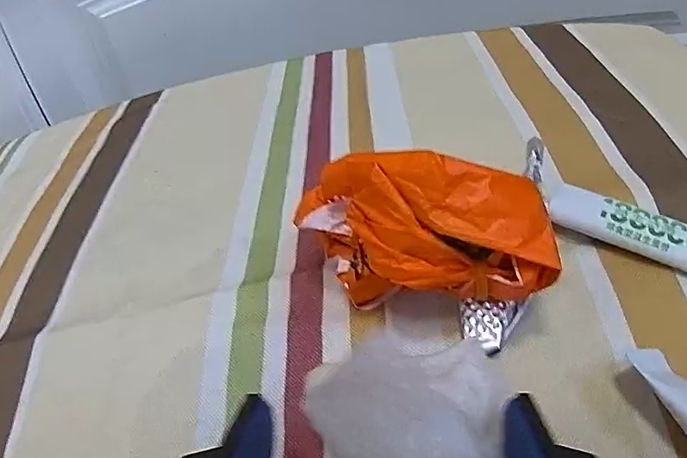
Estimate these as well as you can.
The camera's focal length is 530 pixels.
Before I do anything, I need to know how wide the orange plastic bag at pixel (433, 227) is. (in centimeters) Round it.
4
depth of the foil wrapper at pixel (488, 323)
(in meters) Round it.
0.15
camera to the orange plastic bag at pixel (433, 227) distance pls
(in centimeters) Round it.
13
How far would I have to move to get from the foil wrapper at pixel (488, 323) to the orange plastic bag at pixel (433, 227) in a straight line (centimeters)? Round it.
4
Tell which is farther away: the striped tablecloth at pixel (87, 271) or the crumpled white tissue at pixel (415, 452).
striped tablecloth
